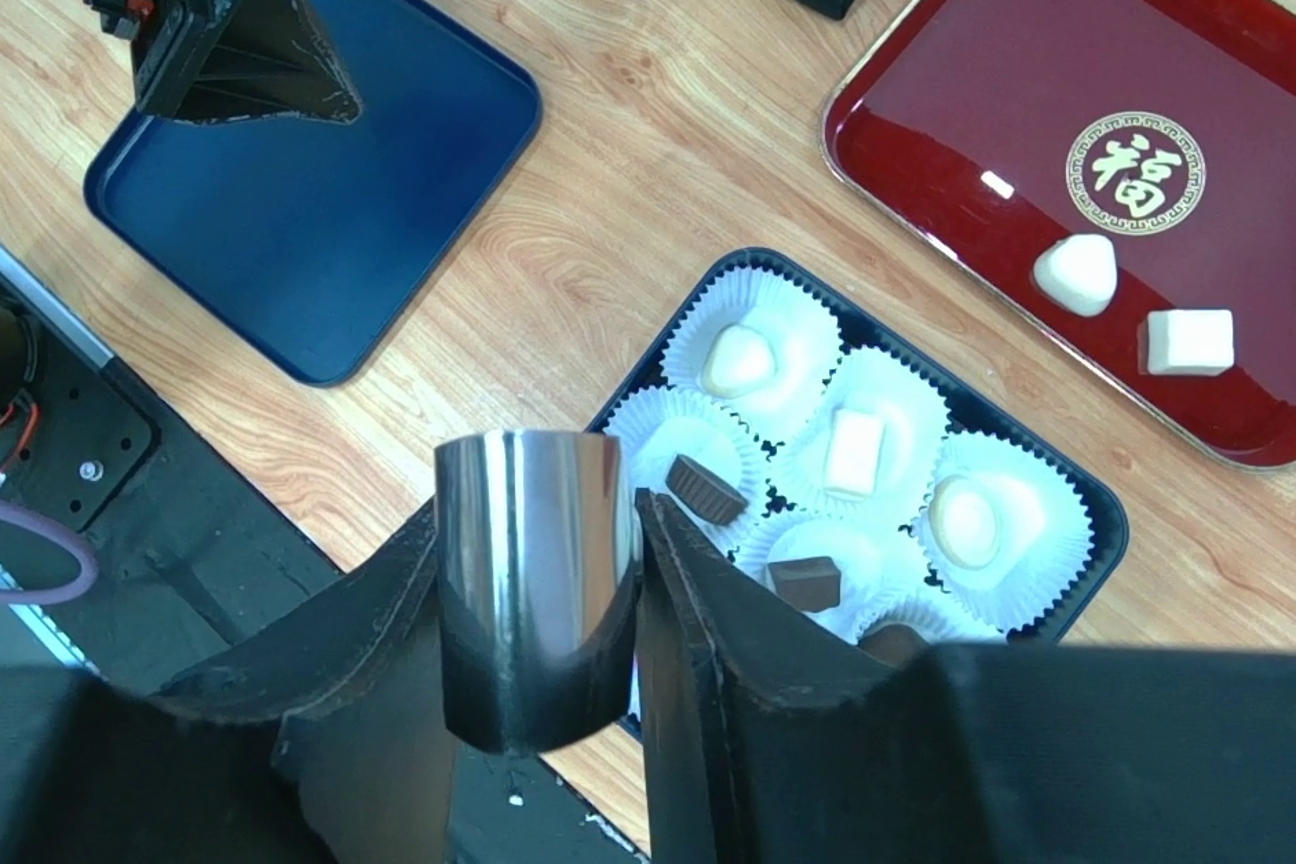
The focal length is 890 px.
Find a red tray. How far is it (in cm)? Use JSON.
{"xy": [1022, 106], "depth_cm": 39.1}
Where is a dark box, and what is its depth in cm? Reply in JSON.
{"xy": [1110, 533], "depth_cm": 32.5}
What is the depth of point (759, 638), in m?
0.084
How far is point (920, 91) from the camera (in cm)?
39.9
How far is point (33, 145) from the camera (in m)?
0.479
